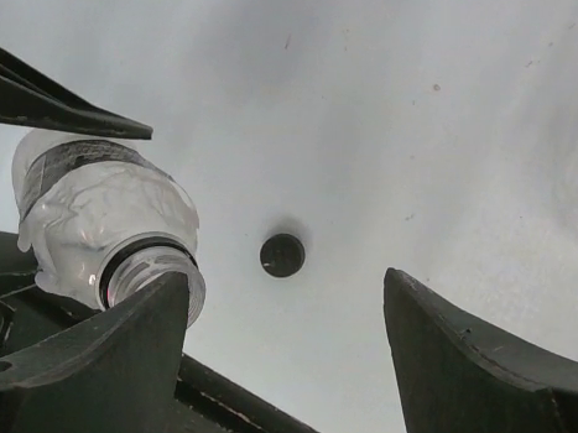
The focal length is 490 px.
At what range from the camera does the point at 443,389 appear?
9.2 centimetres

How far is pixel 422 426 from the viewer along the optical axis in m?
0.107

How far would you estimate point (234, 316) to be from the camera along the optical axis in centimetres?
35.2

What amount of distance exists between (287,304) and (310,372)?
0.051m

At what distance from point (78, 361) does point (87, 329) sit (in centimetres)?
1.8

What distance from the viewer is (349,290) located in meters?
0.332

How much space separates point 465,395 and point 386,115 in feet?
0.862

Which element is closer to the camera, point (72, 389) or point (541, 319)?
point (72, 389)

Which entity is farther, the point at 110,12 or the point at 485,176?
the point at 110,12

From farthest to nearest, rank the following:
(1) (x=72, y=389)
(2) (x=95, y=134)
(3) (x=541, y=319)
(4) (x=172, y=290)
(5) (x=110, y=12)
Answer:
(5) (x=110, y=12) > (3) (x=541, y=319) > (2) (x=95, y=134) > (4) (x=172, y=290) > (1) (x=72, y=389)

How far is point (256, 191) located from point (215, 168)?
0.035m

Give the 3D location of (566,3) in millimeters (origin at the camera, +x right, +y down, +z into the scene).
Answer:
(170, -131, 297)

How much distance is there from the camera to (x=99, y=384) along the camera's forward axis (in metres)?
0.081

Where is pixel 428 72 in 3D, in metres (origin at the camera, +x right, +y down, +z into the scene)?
(0.091, -0.094, 0.316)

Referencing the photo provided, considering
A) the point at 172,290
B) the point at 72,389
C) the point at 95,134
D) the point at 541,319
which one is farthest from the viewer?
the point at 541,319

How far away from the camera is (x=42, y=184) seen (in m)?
0.178

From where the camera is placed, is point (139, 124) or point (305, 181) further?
point (305, 181)

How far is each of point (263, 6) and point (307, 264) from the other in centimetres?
18.2

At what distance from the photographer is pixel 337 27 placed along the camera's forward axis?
328 mm

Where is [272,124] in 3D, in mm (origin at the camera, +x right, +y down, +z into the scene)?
(-11, -64, 340)

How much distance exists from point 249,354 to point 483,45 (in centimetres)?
26.3

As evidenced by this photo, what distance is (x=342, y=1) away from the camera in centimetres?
32.7

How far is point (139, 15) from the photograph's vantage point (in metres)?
0.360
